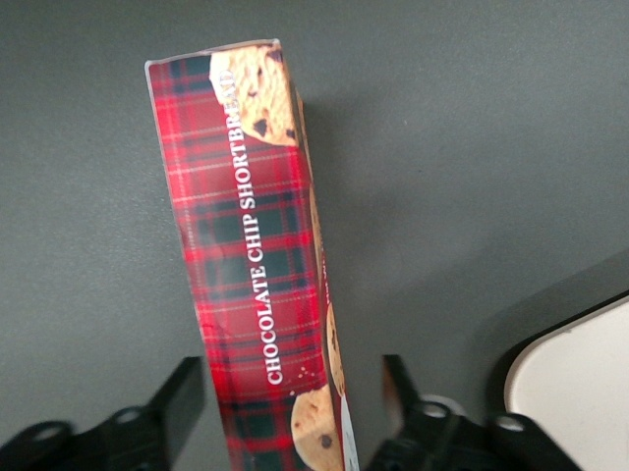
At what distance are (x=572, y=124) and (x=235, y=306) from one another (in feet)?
0.628

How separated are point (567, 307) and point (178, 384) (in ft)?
0.646

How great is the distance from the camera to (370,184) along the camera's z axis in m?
0.195

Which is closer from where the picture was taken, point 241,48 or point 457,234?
point 241,48

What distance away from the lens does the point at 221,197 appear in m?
0.109

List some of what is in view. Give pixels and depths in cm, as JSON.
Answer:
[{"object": "tray", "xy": [580, 388], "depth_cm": 20.4}, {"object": "tartan red cookie box", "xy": [257, 246], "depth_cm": 11.0}]

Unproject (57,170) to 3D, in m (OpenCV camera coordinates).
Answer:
(-0.132, -0.036, 0.192)

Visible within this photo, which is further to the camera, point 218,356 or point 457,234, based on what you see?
point 457,234

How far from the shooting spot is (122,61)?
0.187 m

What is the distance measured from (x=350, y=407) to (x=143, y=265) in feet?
0.441

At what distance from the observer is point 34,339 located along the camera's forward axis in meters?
0.201

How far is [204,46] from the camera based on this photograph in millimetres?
187

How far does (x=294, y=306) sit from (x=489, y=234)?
0.432 ft

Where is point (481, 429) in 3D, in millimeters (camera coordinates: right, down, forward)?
(46, 53, 107)

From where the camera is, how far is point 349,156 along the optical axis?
19.3 centimetres

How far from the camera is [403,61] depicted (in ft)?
0.619

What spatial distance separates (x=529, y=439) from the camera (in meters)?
0.093

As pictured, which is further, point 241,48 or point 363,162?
point 363,162
